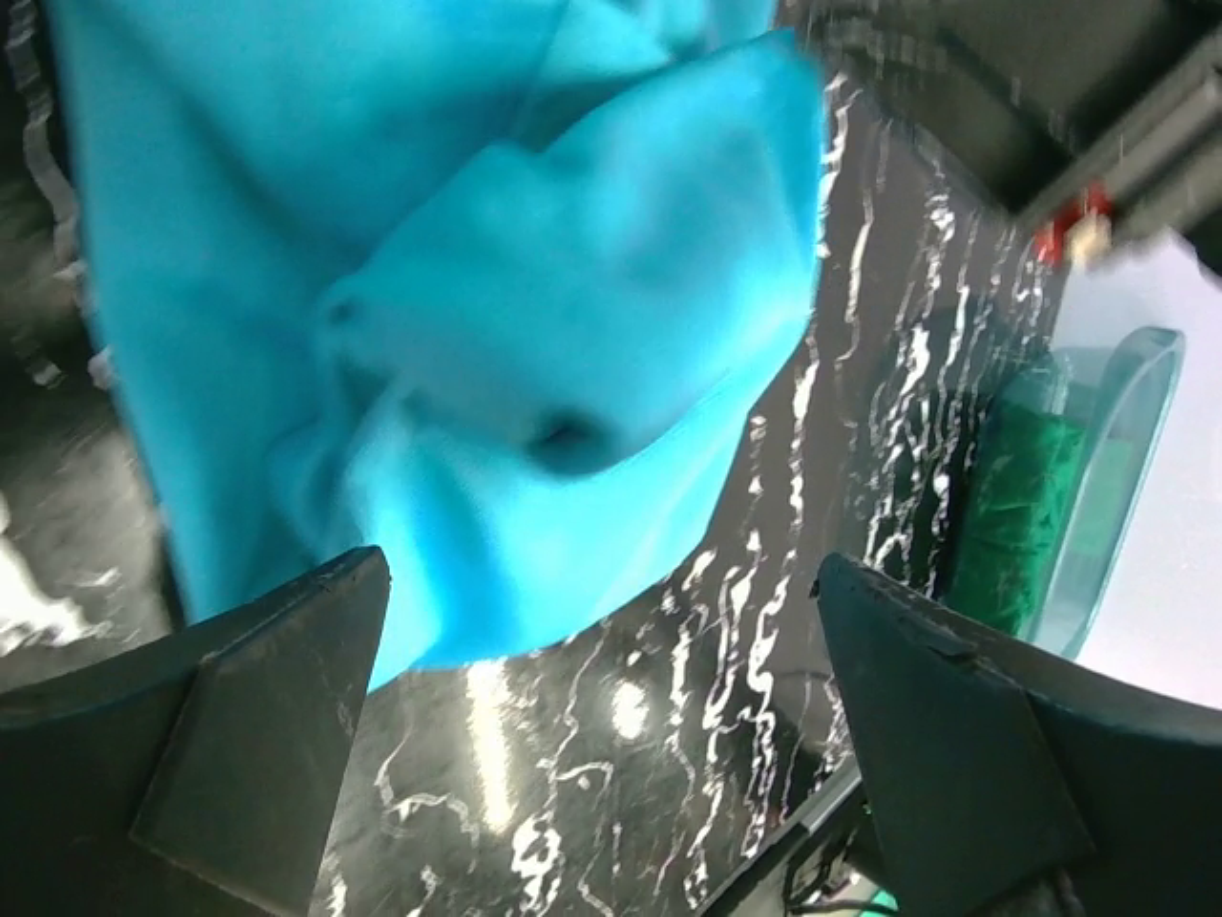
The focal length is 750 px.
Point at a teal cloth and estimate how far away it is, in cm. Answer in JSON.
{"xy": [451, 276], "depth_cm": 15.0}
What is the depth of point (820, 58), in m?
0.197
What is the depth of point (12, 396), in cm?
15.3
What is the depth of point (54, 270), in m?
0.151
